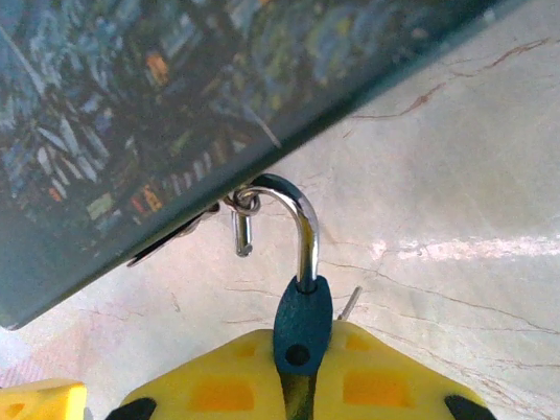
Measured from the camera, the closer of the surface at (202, 377) and the surface at (124, 349) is the surface at (202, 377).
The surface at (93, 270) is at a depth of 9.2 centimetres.
The z-distance from the camera to the surface at (409, 88) is 10.2 centimetres.
The surface at (551, 49) lies at roughly 8.2 centimetres from the camera.
The distance from the camera to the surface at (75, 369) is 34.7 centimetres.
The surface at (75, 369) and the surface at (551, 49) sit about 38.5 centimetres from each other.
The vector from the surface at (124, 349) to the surface at (497, 43) has a length of 26.9 centimetres.
